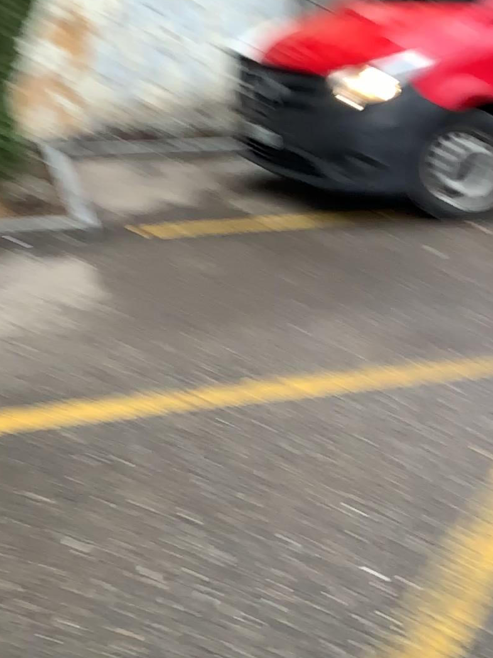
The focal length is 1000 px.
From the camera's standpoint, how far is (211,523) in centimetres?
261

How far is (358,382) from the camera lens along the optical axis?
331 cm

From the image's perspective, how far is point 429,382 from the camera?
10.9ft

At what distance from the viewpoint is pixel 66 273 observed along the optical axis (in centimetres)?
473

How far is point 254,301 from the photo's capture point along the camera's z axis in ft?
14.1

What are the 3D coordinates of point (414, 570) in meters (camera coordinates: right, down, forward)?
(0.40, 0.58, 2.42)

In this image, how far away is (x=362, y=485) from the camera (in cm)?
278

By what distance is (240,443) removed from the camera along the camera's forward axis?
3010mm

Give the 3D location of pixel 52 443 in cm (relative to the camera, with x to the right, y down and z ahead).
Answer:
(-58, 34, 301)

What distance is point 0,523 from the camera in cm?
261

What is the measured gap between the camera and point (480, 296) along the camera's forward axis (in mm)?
4333
